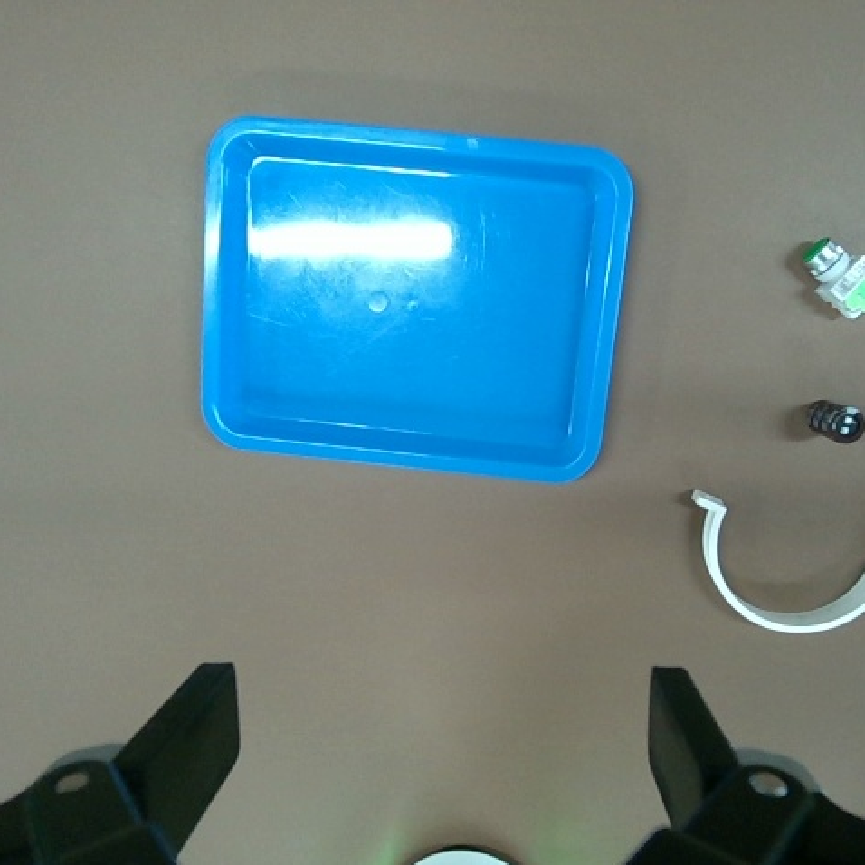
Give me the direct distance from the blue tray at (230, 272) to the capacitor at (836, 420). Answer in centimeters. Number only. 49.9
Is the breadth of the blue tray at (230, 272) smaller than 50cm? yes
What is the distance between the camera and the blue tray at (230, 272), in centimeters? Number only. 57.2
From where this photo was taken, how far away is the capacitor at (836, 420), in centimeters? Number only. 54.4
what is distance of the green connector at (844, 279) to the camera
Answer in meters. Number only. 0.541
